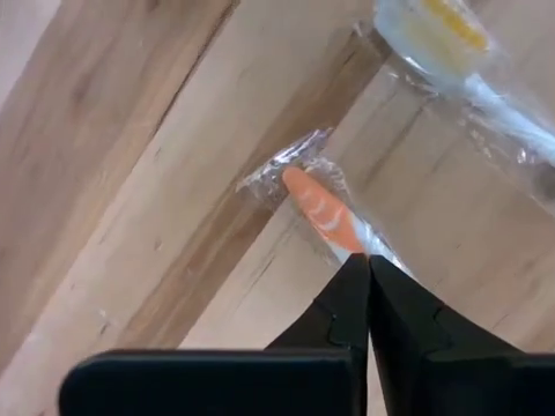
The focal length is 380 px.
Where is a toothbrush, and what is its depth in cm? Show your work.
Pixel: (343, 230)
Edge pixels: (326, 242), (356, 215)
Apparent size = sqrt((356 - 326)^2 + (242 - 215)^2) = 40 px
True size ≈ 1.3 cm
Distance = focal length * true size / apparent size = 380 * 1.3 / 40 = 12.3 cm
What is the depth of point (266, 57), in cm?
11.5
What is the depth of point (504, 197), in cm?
12.2
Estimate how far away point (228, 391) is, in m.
0.035
